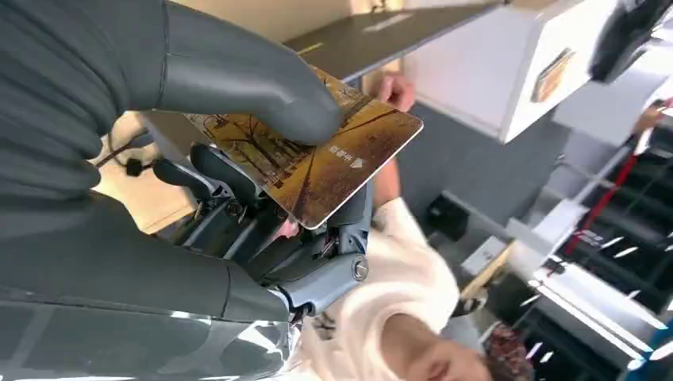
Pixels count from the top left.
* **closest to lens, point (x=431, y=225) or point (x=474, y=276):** point (x=474, y=276)
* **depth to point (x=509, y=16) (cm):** 49
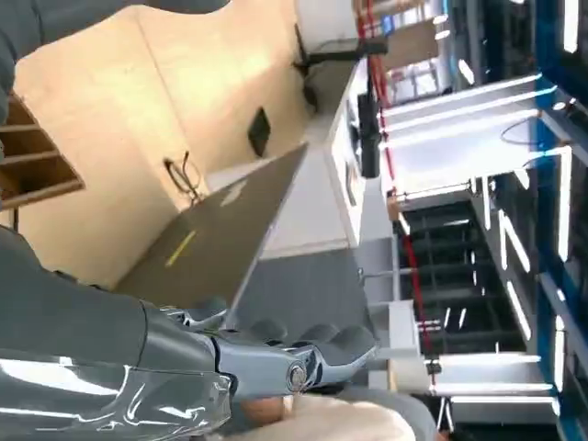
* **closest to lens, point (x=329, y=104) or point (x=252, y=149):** point (x=252, y=149)
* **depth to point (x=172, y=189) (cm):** 65
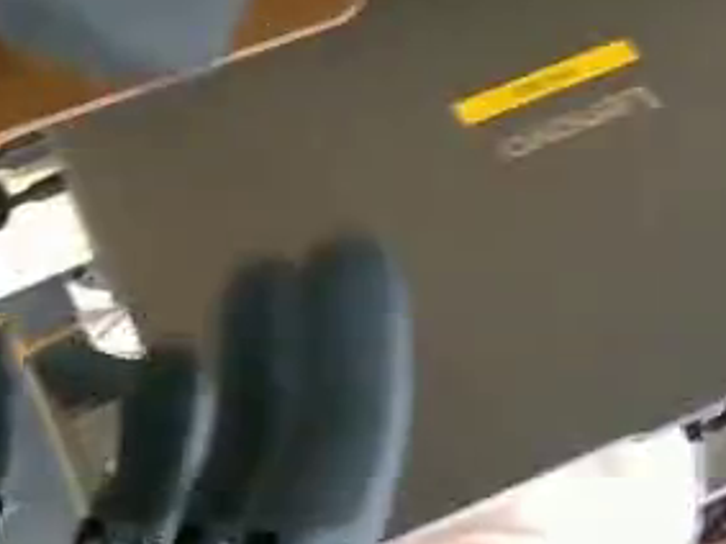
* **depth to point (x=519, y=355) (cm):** 37
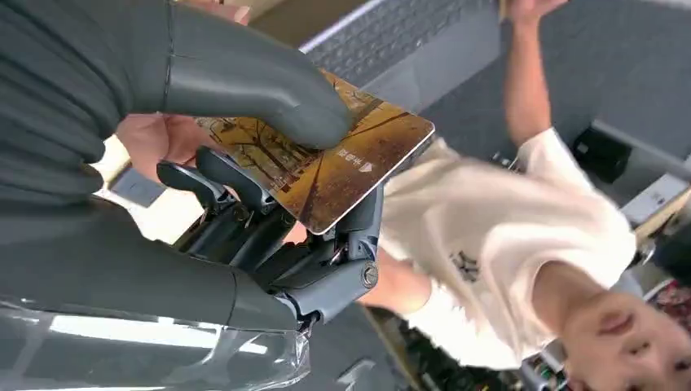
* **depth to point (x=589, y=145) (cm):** 259
